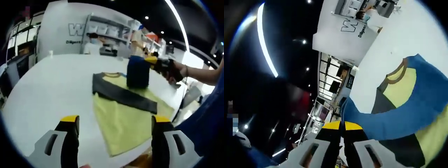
**Question:** Would the yellow shirt at (120, 121) be farther from the viewpoint than the dark grey sleeve at (122, 95)?
**Answer:** no

**Question:** Would the blue sleeve at (137, 71) be farther from the viewpoint than the person at (92, 43)?
**Answer:** no

**Question:** Would the surface at (77, 102) be farther from the viewpoint than the white table at (52, 84)?
**Answer:** no

**Question:** Would the surface at (109, 31) be farther from the viewpoint than the surface at (94, 49)?
**Answer:** yes

**Question:** Would the surface at (55, 97) be farther from the viewpoint than the surface at (115, 69)?
**Answer:** no

